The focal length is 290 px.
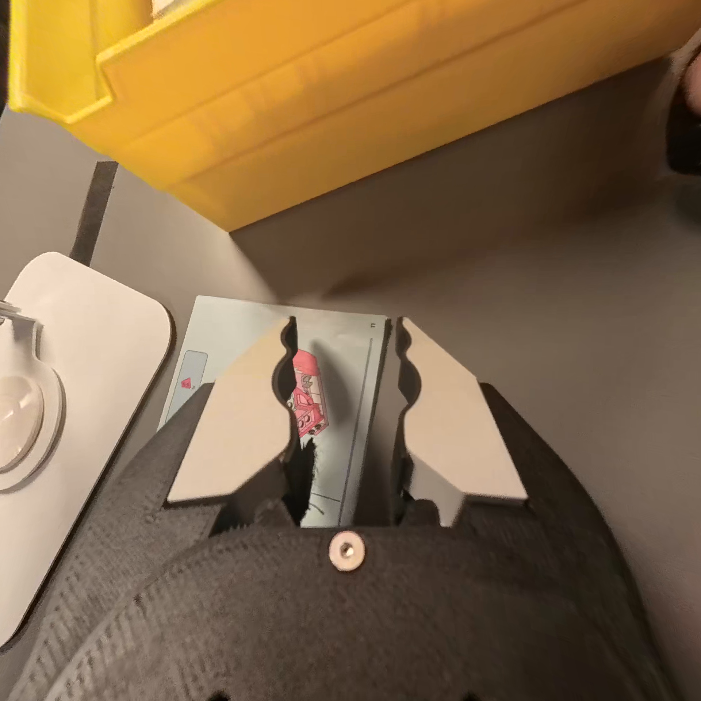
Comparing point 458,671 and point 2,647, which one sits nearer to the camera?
point 458,671

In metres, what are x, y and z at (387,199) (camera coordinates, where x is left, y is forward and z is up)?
(-0.022, 0.173, 0.089)

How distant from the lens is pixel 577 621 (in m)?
0.04

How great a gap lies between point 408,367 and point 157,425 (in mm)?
160

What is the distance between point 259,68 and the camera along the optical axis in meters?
0.11

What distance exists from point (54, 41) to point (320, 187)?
119 millimetres

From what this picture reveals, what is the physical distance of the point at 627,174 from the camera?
144 millimetres

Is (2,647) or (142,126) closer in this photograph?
(142,126)

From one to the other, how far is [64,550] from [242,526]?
19.8cm

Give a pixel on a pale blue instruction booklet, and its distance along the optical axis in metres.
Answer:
(235,322), 0.179 metres

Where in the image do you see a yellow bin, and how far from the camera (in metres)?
[303, 114], 0.128 metres

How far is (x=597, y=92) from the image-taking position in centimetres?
15.6

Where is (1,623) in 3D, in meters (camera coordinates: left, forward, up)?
(0.200, 0.169, -0.157)

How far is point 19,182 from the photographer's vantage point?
267 millimetres

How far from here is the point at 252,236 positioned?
0.19 meters

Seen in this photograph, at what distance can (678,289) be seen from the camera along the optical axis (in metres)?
0.13

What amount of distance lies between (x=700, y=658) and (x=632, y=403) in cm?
8.9

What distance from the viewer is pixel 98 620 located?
4.5 centimetres
